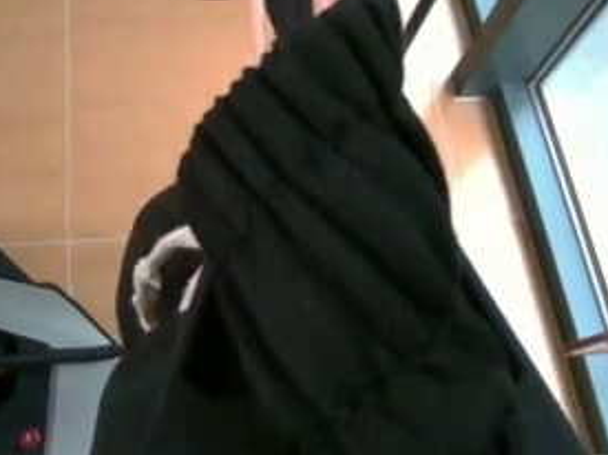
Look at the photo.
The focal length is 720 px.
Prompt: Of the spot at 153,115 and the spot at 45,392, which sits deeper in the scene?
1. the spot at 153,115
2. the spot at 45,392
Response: 1.

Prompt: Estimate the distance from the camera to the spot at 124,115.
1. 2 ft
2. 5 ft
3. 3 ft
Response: 2.

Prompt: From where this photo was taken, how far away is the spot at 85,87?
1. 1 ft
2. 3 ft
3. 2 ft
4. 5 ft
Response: 4.

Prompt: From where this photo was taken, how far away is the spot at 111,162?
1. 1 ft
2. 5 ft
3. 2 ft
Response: 2.

